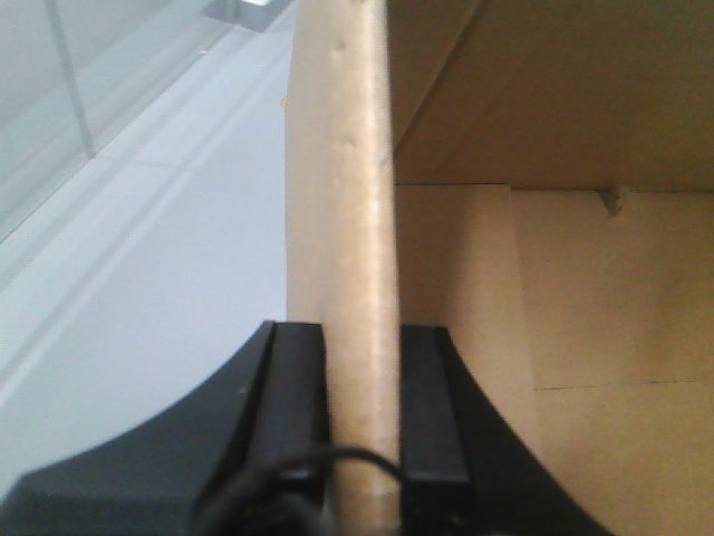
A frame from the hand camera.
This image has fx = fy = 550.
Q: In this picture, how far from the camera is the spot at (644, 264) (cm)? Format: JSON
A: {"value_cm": 36.5}
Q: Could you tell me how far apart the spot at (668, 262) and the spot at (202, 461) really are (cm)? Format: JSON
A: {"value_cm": 37.9}
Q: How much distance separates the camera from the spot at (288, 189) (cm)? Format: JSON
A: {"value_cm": 24.1}
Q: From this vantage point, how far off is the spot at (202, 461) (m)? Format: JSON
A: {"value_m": 0.067}
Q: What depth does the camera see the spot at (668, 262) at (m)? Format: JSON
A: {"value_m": 0.367}
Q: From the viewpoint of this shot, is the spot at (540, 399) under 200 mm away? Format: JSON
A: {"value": false}
